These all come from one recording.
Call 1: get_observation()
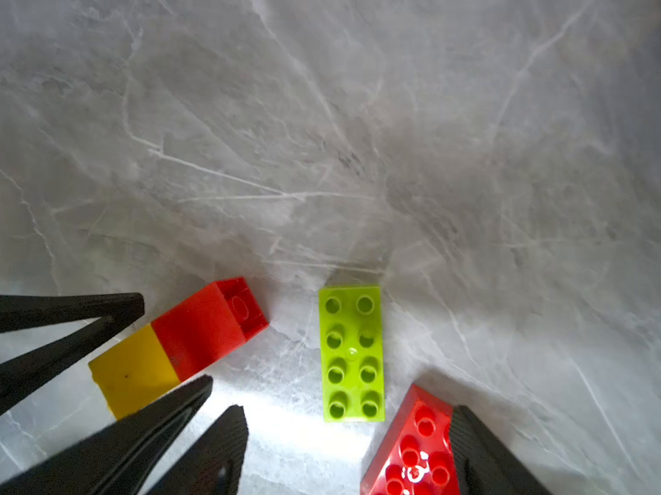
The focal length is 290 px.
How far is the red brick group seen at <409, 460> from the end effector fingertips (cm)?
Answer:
7.2 centimetres
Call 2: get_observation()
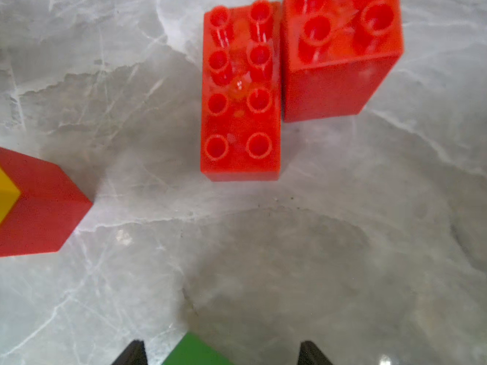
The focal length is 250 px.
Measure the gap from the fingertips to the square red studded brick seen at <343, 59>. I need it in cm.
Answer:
10.2 centimetres
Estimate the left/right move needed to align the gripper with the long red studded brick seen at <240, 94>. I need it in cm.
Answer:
0.6 centimetres to the right
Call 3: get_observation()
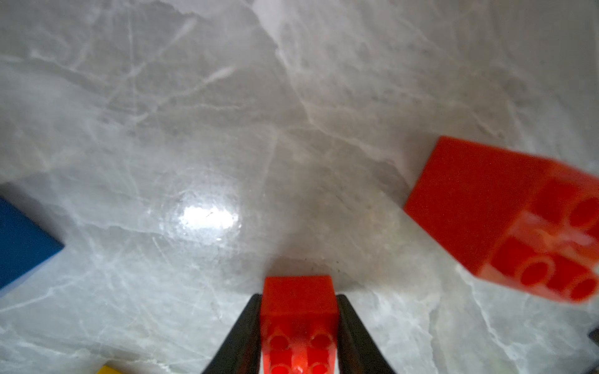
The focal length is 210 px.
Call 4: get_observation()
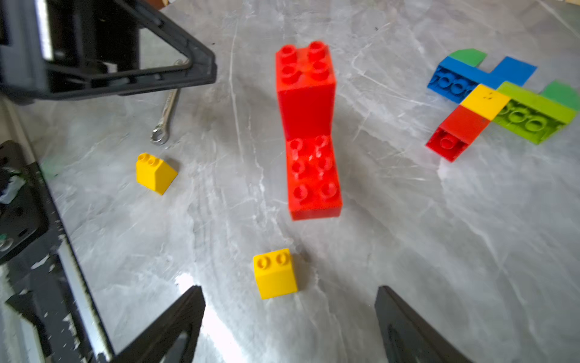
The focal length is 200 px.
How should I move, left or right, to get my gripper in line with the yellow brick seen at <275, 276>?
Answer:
left
